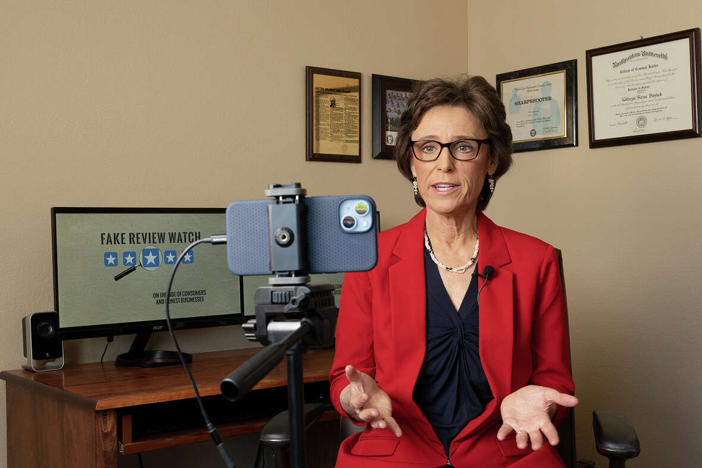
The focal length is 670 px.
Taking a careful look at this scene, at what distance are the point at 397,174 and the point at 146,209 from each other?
1151 millimetres

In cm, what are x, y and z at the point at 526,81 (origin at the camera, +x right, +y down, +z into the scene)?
(74, -64, 283)

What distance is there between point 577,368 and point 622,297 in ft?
1.17

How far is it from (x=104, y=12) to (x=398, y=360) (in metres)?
1.46

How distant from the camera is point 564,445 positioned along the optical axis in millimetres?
1777

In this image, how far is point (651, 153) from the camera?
2400 mm

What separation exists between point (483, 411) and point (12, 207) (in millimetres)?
1462

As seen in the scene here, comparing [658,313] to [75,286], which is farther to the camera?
[658,313]

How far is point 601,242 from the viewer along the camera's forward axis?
8.39 ft

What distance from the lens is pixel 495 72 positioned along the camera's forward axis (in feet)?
9.80

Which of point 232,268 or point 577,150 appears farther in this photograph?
point 577,150

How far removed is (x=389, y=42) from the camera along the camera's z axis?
2842mm

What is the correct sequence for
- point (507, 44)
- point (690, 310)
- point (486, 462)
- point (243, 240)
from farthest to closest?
point (507, 44), point (690, 310), point (486, 462), point (243, 240)

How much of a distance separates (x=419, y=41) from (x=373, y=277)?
163cm

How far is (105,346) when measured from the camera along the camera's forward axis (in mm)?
2146

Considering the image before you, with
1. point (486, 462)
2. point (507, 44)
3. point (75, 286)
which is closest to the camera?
point (486, 462)

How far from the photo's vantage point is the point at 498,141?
169cm

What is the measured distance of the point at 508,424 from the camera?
1324mm

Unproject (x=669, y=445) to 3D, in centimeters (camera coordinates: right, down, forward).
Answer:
(111, 74, 235)

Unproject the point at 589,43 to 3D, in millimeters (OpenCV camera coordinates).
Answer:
(922, -739, 2599)

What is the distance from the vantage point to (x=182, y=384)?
1.72 metres

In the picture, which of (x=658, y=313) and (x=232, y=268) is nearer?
(x=232, y=268)

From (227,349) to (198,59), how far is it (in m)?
1.02
